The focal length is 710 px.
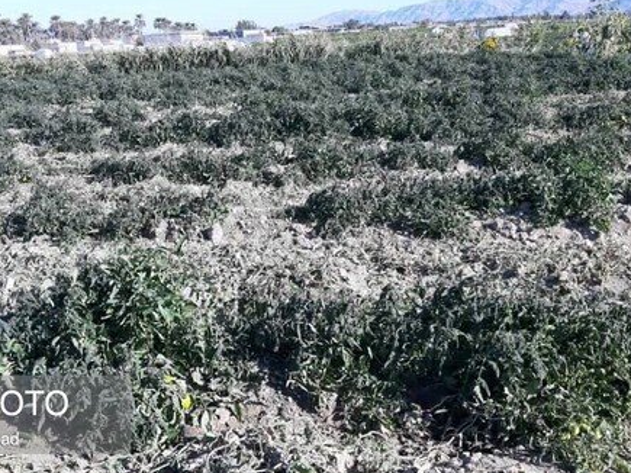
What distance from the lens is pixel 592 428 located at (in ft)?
12.8

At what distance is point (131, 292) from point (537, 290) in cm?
288

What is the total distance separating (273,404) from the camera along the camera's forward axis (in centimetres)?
431

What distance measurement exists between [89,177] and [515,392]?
7526mm

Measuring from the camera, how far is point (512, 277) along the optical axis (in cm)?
630

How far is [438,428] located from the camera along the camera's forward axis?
4187 millimetres

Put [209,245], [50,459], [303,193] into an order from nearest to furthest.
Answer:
[50,459] → [209,245] → [303,193]

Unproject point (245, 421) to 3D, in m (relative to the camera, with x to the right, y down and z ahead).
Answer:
(-0.41, 1.09, 4.16)

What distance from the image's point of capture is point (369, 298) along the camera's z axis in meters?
5.19

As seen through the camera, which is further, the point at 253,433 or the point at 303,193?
the point at 303,193

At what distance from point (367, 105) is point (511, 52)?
46.9 ft

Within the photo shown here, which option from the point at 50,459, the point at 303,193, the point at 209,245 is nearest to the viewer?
the point at 50,459

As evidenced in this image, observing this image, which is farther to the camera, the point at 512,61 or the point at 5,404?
the point at 512,61

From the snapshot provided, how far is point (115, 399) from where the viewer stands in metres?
3.73

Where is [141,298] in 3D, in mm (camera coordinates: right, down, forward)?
(-1043, 369, 4195)

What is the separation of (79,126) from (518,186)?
26.8 feet

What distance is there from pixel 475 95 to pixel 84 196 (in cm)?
875

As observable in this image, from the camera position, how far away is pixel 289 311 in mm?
4757

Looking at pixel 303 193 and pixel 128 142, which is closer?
pixel 303 193

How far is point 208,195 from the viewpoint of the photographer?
8005mm

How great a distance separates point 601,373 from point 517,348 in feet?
1.89

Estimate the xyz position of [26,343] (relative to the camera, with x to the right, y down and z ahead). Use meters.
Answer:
(-1.69, 0.62, 4.05)

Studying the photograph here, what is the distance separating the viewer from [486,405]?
3.97 m
